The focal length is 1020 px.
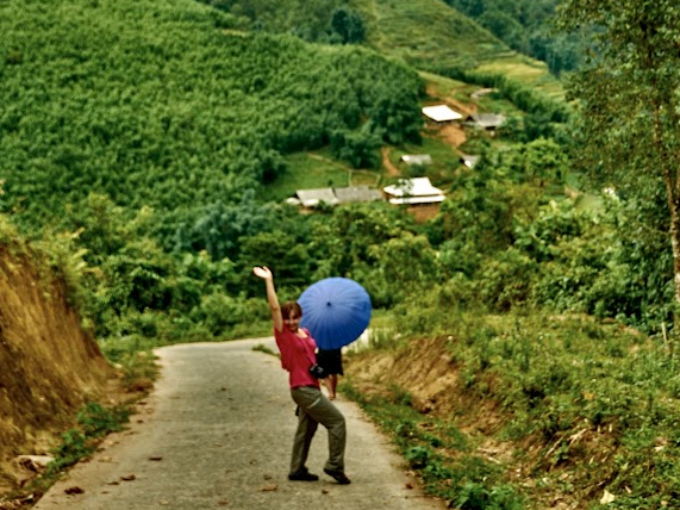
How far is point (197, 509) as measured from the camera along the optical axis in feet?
29.4

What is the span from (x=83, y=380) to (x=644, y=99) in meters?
10.4

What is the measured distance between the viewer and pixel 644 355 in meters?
13.6

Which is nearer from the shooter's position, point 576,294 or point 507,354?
point 507,354

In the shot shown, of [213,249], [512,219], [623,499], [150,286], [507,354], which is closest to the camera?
[623,499]

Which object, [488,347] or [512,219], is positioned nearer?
[488,347]

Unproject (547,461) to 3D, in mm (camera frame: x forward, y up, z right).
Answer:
(10543, -2127, 2132)

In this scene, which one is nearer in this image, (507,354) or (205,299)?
(507,354)

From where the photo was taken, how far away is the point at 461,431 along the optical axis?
13.1m

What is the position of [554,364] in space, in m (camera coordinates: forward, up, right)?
(12.51, -1.33, 2.62)

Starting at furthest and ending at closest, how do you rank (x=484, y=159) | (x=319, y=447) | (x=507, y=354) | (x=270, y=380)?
(x=484, y=159)
(x=270, y=380)
(x=507, y=354)
(x=319, y=447)

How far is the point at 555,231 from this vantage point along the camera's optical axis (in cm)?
2653

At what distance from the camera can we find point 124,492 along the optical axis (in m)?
9.64

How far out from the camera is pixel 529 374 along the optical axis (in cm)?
1270

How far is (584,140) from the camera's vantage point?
59.2 ft

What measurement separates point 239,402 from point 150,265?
31541mm

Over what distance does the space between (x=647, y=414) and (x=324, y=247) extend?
179 feet

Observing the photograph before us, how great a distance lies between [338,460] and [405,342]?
31.5 feet

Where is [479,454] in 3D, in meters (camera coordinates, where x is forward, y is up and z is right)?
(11.79, -2.30, 1.61)

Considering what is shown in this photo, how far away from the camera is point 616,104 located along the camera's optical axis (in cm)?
1754

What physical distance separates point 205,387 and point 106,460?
294 inches

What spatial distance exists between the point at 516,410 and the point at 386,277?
94.3ft

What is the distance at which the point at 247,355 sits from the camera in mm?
26650
